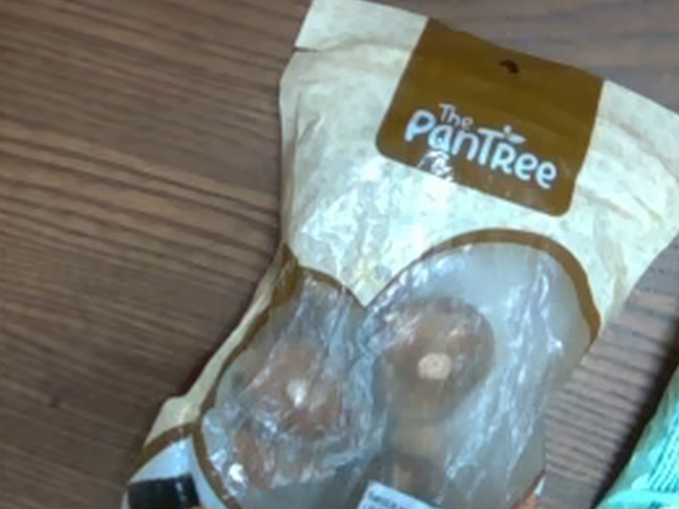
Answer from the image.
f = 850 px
1. How far away does point (489, 197) sit from the point where this was shot?
[1] 13.0 cm
[2] 62.4 cm
[3] 28.5 cm
[4] 136.9 cm
[3]
2. how far away is the snack pouch seen at (403, 345) from the camera in this shot
[1] 17.0 cm
[2] 28.1 cm
[3] 10.3 cm
[2]
3. Estimate how far point (285, 468) lies from the snack pouch seen at (403, 345) in the physical scene.
[1] 25.6 cm
[2] 5.6 cm
[3] 54.5 cm
[4] 12.0 cm
[2]
4. Which sits further from the lens, point (400, 502) or point (74, 324)?
[1] point (74, 324)
[2] point (400, 502)
[1]
5. depth of point (285, 468)
[1] 59.8 cm
[2] 27.8 cm
[2]
